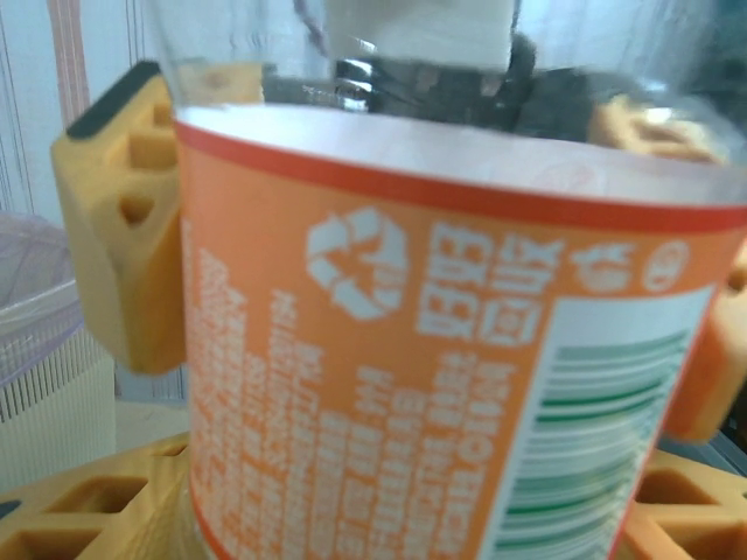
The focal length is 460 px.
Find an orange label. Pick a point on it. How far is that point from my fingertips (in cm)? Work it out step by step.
Where the fingertips would meet: pixel (372, 443), depth ≈ 9.4 cm
Orange label: pixel (407, 385), depth ≈ 4.8 cm
Ahead = object depth - fingertip depth = 4.8 - 9.4 = -4.6 cm
Right of the fingertips ≈ 0.3 cm
Down from the fingertips ≈ -2.3 cm
Total distance = √(ahead² + right² + down²) = √((-4.6)² + 0.3² + (-2.3)²) = 5.2 cm
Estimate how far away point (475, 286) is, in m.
0.05
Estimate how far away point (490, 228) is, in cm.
4.6
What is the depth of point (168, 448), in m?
0.08
